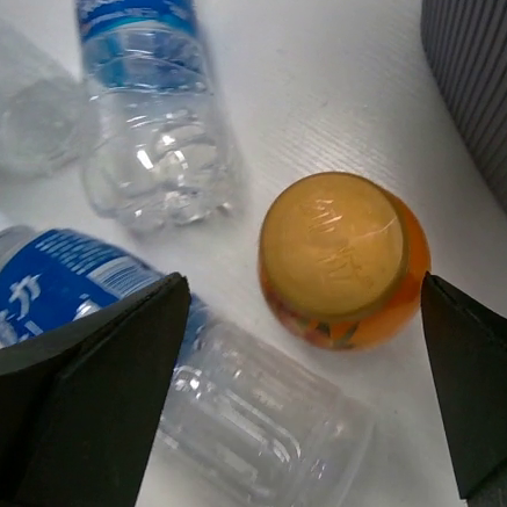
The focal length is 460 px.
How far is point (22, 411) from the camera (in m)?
0.068
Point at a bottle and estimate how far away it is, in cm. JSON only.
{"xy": [158, 169], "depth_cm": 20.0}
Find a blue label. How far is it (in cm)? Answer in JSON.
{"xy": [65, 275], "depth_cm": 18.2}
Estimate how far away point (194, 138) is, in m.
0.214
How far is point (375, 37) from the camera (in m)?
0.250
